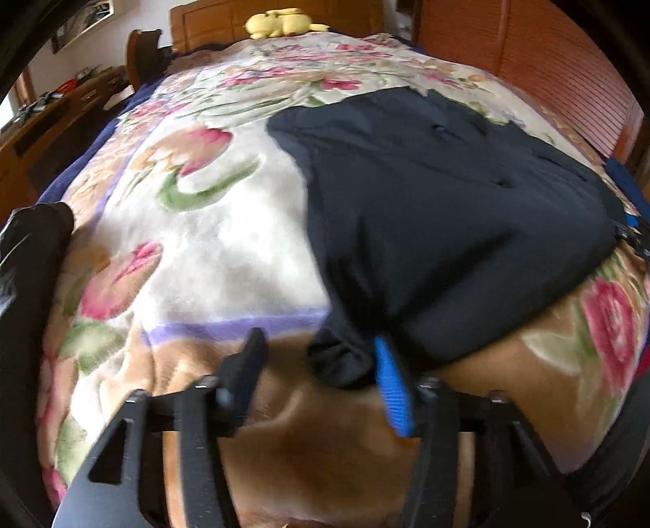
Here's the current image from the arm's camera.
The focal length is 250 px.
Of the spot at (121,176) and the floral blanket at (211,243), which is a longer way from the camera?
The spot at (121,176).

Looking at this photo, what's the depth of the spot at (186,379)?
About 9.4 centimeters.

How far do you reckon the spot at (258,185) is from the floral blanket at (211,243)?
About 6.7 centimeters.

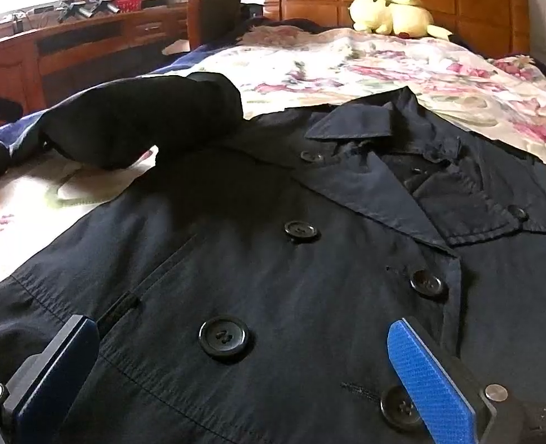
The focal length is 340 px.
Of the spot at (301,437) and the black double-breasted buttoned coat at (302,287), which is a longer way from the camera?
The black double-breasted buttoned coat at (302,287).

Looking at this photo, what's the depth of the spot at (0,14)?
About 108.7 centimeters.

How far do you reckon the sleeve at (135,121) is from the black double-breasted buttoned coat at (302,287)?
About 24.6 centimeters.

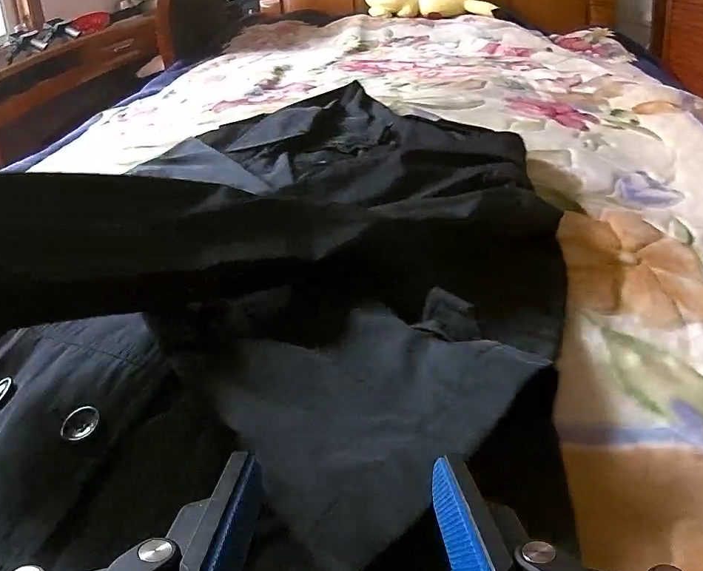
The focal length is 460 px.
Of the floral blanket at (684,260) and the spot at (510,145), which is a longer way from the camera?
The spot at (510,145).

Looking at this photo, what's the depth of the spot at (147,235)?
About 20.8 centimeters.

How far do you reckon the spot at (155,472) is from the floral blanket at (684,260)?
About 40.2 centimeters.

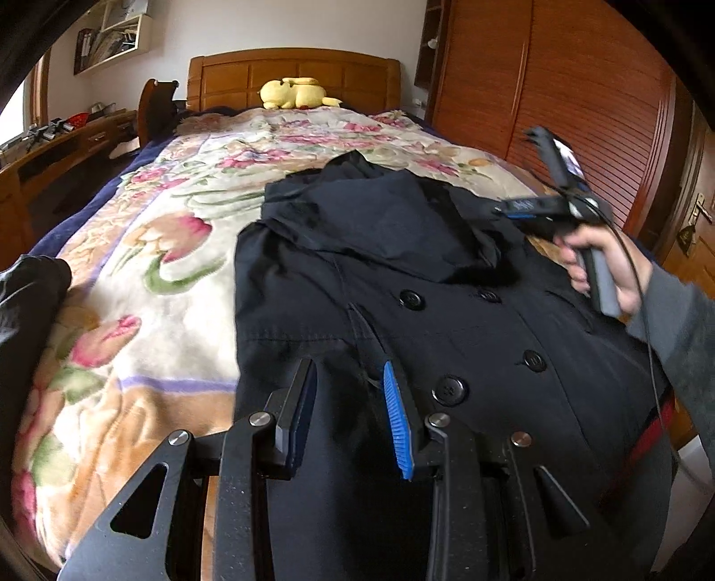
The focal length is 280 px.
Of the spot at (282,92) and the spot at (250,170), which is a longer way from the camera?
The spot at (282,92).

Looking at this photo, what's the depth of the spot at (362,93)?
About 143.7 centimeters.

How far do you reckon the spot at (282,92) is from the spot at (488,450)?
About 164.3 centimeters.

